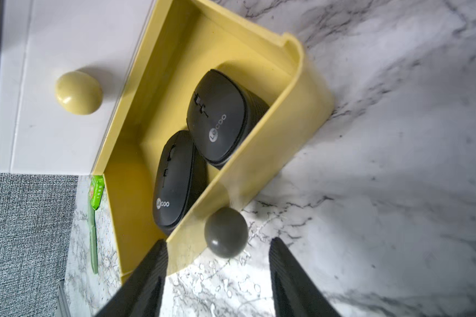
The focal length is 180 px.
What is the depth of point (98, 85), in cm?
13.1
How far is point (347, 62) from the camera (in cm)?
10.7
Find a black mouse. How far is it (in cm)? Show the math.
Location: (227, 109)
Endpoints: (195, 144), (241, 85)
Size in the image = sqrt((241 - 195)^2 + (144 - 85)^2) = 75 px
Real size: about 5.4 cm
Depth = focal length * real size / size in the image = 180 * 5.4 / 75 = 13.0 cm
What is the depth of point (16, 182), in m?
0.53
